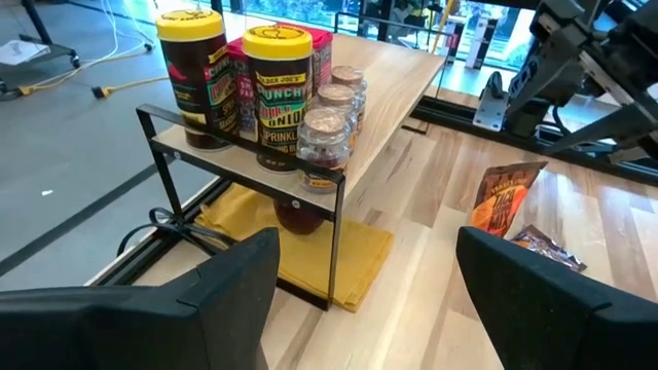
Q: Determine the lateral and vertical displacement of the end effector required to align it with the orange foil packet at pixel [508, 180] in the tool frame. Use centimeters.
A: 19.1 right, 6.5 down
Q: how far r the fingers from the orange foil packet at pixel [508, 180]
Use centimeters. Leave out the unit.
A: 33.2
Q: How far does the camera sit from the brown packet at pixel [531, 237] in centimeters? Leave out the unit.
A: 43.4
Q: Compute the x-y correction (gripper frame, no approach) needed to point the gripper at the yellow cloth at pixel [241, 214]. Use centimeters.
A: 12.9 left, 12.2 down
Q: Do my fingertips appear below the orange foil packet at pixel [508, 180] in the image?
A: Yes
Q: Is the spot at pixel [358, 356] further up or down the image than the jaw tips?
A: Down
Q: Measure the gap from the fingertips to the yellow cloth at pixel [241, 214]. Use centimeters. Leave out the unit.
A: 34.4
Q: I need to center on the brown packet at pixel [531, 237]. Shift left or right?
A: right
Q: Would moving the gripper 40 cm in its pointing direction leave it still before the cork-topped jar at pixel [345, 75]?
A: No
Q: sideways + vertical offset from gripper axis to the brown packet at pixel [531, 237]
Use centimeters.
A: 25.0 right, 15.4 down
